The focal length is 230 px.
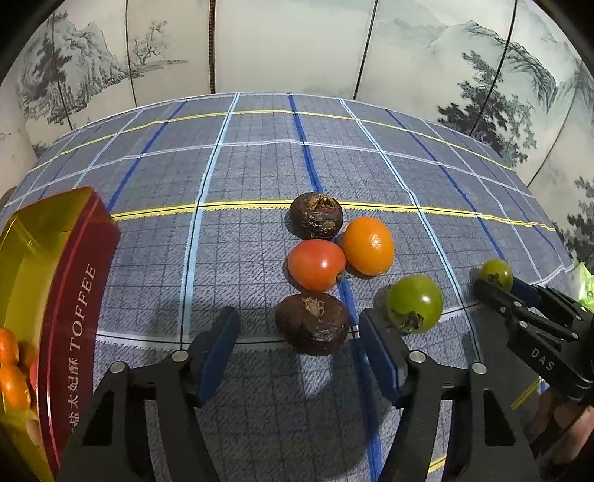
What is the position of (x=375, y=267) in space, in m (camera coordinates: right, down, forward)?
(0.050, 0.011, 0.138)

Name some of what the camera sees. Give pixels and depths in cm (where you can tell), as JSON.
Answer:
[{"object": "red tomato", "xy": [315, 264], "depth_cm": 12.6}, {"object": "orange fruit", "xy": [367, 245], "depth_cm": 13.5}, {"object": "red toffee tin", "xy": [69, 308]}, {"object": "green tomato", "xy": [415, 303], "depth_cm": 11.2}]

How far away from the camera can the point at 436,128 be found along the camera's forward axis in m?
0.404

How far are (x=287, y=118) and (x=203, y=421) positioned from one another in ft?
1.173

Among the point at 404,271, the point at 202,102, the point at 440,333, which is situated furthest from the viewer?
the point at 202,102

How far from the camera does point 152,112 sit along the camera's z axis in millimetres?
309

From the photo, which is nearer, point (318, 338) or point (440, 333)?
point (318, 338)

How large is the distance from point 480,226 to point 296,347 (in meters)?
0.258

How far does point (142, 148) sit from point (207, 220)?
0.622 ft

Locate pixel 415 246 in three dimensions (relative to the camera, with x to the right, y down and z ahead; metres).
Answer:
(0.101, -0.004, 0.177)

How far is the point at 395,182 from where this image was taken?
22.8 centimetres

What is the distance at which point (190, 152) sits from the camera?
224 millimetres

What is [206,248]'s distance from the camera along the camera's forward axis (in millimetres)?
154

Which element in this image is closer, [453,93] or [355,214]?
[355,214]

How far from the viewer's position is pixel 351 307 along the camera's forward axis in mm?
139

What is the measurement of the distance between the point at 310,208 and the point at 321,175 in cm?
7.8

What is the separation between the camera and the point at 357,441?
9.0cm

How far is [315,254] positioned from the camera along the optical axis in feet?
0.418
